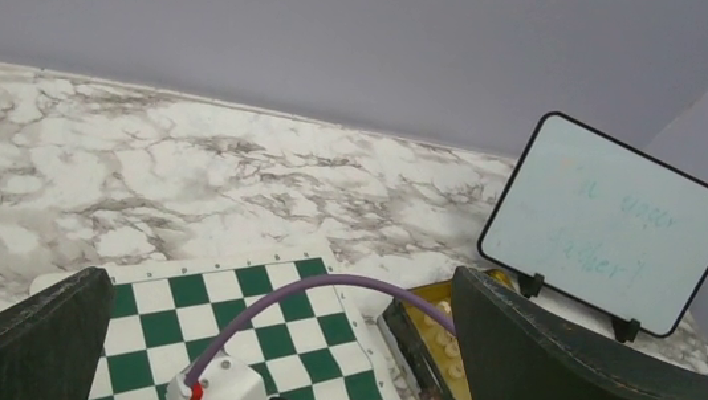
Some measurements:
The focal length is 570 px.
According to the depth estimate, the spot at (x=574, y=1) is 804 mm from the camera.
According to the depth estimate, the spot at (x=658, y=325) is 804 mm from the camera.
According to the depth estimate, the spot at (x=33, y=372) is 100 mm from the camera.
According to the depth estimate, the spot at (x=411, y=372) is 618 mm from the camera.
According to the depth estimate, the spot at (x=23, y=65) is 692 mm from the camera.
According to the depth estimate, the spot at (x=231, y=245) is 645 mm from the camera.
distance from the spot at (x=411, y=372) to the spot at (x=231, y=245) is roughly 242 mm
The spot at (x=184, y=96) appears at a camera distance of 776 mm.
